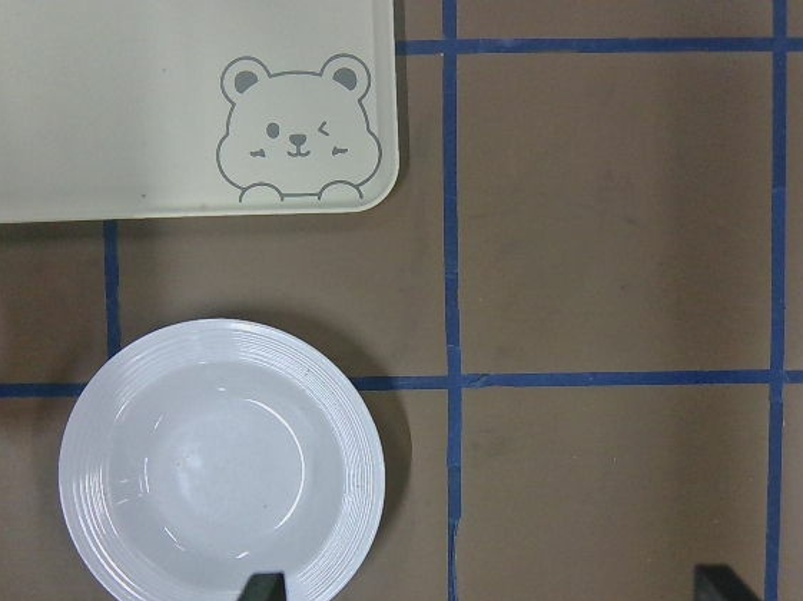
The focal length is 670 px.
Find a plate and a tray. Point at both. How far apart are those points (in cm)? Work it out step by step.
Plate: pixel (222, 494), depth ≈ 48.5 cm
Tray: pixel (119, 115), depth ≈ 46.9 cm
Offset in the image plane ≈ 28.0 cm
Depth offset = 48.5 - 46.9 = 1.6 cm
Distance = √(offset in the image plane² + depth offset²) = √(28.0² + 1.6²) = 28.0 cm
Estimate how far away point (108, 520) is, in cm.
46.7
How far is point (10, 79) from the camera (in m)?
0.466
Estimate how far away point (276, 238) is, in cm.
47.9
